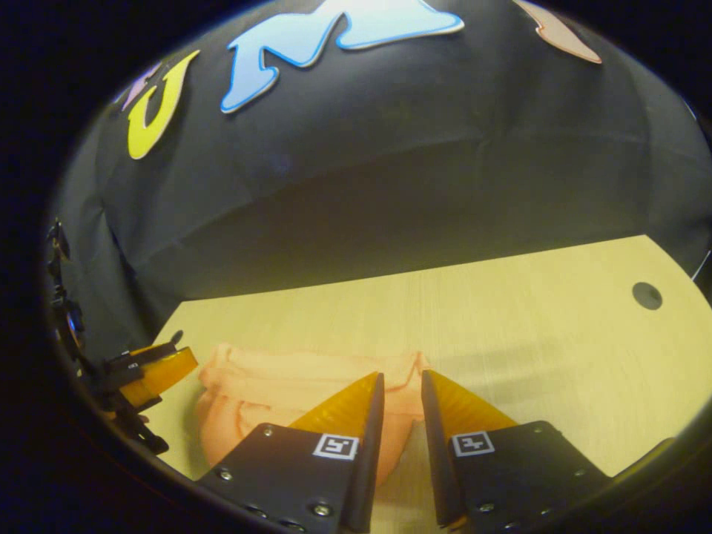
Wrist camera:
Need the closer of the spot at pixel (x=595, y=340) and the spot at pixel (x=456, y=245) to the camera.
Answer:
spot at pixel (x=595, y=340)
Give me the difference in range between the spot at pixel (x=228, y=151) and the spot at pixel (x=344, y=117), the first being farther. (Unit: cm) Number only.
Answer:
5.5
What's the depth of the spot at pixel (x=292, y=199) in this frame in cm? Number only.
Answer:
32.2
